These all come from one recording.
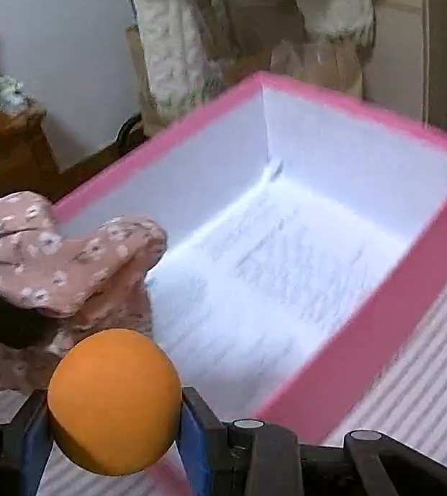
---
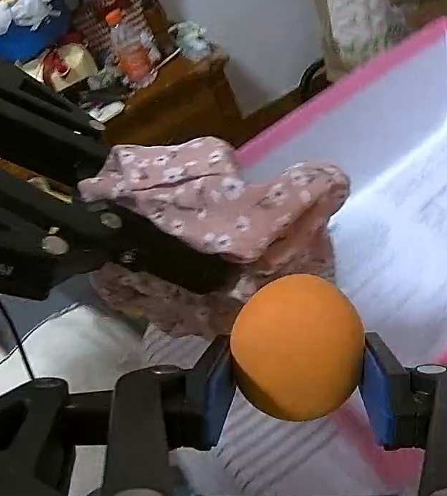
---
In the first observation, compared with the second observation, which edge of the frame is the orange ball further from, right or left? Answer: right
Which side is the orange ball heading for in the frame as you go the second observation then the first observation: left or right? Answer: left
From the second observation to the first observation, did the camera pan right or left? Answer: right
